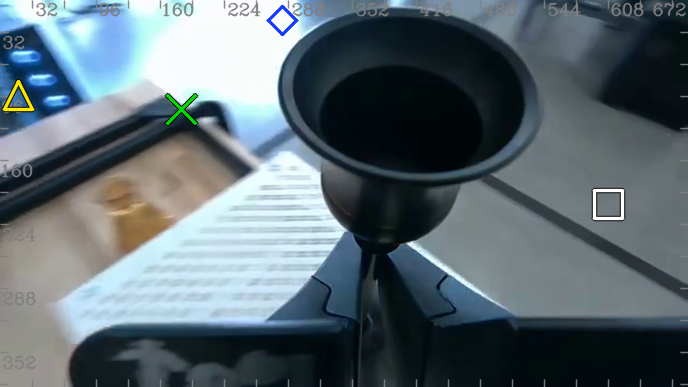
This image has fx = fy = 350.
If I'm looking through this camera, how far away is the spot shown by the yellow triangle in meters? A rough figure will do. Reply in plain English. Maybe 1.7 m.
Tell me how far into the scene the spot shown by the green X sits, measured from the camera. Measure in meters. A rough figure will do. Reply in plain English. 0.6 m from the camera.
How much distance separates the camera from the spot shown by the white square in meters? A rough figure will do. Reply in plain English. The spot shown by the white square sits about 1.6 m away.
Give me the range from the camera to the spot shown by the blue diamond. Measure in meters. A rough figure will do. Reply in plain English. That's 2.7 m.
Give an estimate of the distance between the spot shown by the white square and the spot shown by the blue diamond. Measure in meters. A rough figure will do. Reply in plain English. They're about 2.5 m apart.
